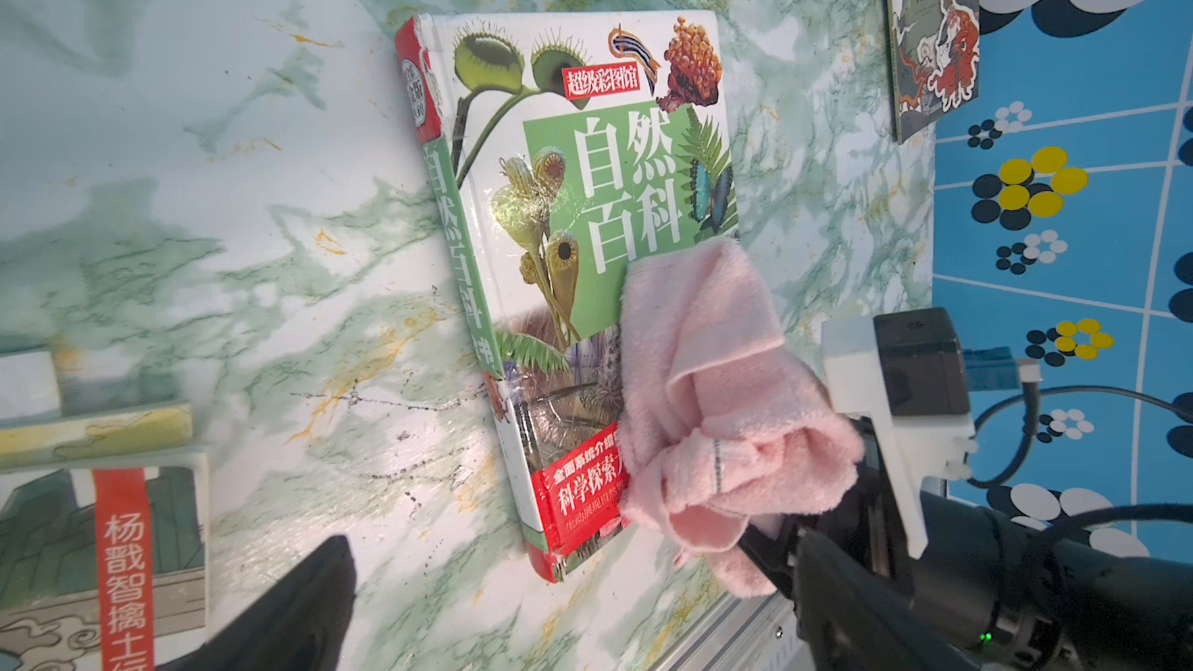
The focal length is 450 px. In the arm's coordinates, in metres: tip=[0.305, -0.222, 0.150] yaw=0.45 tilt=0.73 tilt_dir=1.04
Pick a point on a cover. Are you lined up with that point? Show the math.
Cover: pixel (51, 570)
Going straight down, the gripper lands at: (388, 403)
Gap right in the picture ≈ -0.099 m
Gap up in the picture ≈ -0.025 m
Picture right, in the arm's axes = (cos(yaw), sin(yaw)) = (cos(0.45), sin(0.45)) = (0.900, 0.435)
Picture up, in the arm's axes = (-sin(yaw), cos(yaw)) = (-0.435, 0.900)
Move = gap right × picture right + gap up × picture up = -0.099 × (0.900, 0.435) + (-0.025) × (-0.435, 0.900) = (-0.078, -0.066) m
New position = tip + move = (0.305, -0.222) + (-0.078, -0.066) = (0.227, -0.288) m
Length of the move = √((-0.078)² + (-0.066)²) = 0.102 m
Lined up (within 0.02 m)? 0.102 ≥ 0.02, so no
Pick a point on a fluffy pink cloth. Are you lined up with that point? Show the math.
Fluffy pink cloth: pixel (735, 443)
Going straight down, the gripper lands at: (388, 403)
Gap right in the picture ≈ 0.122 m
Gap up in the picture ≈ -0.016 m
Picture right, in the arm's axes = (cos(yaw), sin(yaw)) = (cos(0.45), sin(0.45)) = (0.900, 0.435)
Picture up, in the arm's axes = (-sin(yaw), cos(yaw)) = (-0.435, 0.900)
Move = gap right × picture right + gap up × picture up = 0.122 × (0.900, 0.435) + (-0.016) × (-0.435, 0.900) = (0.117, 0.039) m
New position = tip + move = (0.305, -0.222) + (0.117, 0.039) = (0.422, -0.183) m
Length of the move = √(0.117² + 0.039²) = 0.123 m
Lined up (within 0.02 m)? 0.123 ≥ 0.02, so no
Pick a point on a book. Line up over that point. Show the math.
Book: pixel (573, 122)
Going straight down, the gripper lands at: (388, 403)
Gap right in the picture ≈ 0.084 m
Gap up in the picture ≈ 0.121 m
Picture right, in the arm's axes = (cos(yaw), sin(yaw)) = (cos(0.45), sin(0.45)) = (0.900, 0.435)
Picture up, in the arm's axes = (-sin(yaw), cos(yaw)) = (-0.435, 0.900)
Move = gap right × picture right + gap up × picture up = 0.084 × (0.900, 0.435) + 0.121 × (-0.435, 0.900) = (0.023, 0.145) m
New position = tip + move = (0.305, -0.222) + (0.023, 0.145) = (0.328, -0.077) m
Length of the move = √(0.023² + 0.145²) = 0.147 m
Lined up before the move (within 0.02 m)? 0.147 ≥ 0.02, so no
